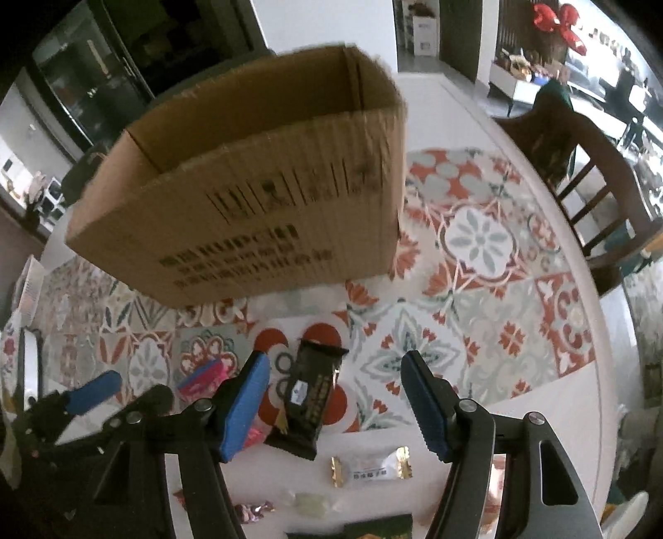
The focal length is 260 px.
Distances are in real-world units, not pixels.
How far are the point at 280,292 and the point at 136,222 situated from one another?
138 millimetres

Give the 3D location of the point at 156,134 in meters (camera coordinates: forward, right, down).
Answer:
(0.172, -0.178, -0.150)

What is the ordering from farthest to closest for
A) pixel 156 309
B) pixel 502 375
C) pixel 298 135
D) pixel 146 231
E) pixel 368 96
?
1. pixel 156 309
2. pixel 502 375
3. pixel 368 96
4. pixel 146 231
5. pixel 298 135

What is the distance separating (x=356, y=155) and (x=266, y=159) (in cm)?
3.7

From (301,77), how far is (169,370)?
29.9 centimetres

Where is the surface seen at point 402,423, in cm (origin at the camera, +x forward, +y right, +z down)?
(16.4, 5.0, 10.2)

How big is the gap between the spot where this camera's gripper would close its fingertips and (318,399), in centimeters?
6.4

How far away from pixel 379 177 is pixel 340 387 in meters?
0.148

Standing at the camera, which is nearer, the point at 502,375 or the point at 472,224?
the point at 502,375

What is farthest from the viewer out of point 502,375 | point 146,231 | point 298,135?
point 502,375

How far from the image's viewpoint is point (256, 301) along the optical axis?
0.223m

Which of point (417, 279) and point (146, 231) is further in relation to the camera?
point (417, 279)

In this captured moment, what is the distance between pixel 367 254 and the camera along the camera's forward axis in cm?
17.4

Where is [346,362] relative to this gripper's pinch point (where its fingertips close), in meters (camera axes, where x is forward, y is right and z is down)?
(0.061, 0.007, 0.023)

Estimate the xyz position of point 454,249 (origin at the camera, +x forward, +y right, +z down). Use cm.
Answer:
(21.3, 10.8, -3.3)

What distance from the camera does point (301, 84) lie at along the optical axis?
6.58 inches

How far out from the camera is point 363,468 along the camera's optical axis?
0.499ft

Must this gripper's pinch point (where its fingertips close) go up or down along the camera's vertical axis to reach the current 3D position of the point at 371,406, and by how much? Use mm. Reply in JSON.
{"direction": "down", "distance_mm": 53}

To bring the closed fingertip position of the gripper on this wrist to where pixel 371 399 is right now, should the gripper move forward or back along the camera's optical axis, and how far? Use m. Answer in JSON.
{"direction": "forward", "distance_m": 0.047}

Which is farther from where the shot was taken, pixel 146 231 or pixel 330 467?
pixel 330 467

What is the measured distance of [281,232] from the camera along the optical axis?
13.8 centimetres

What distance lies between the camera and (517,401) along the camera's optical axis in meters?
0.152

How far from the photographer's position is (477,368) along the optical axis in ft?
0.558

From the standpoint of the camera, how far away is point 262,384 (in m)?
0.105

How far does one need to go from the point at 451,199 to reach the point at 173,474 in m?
0.402

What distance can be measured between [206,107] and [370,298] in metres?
0.227

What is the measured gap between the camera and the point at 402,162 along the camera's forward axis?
0.340ft
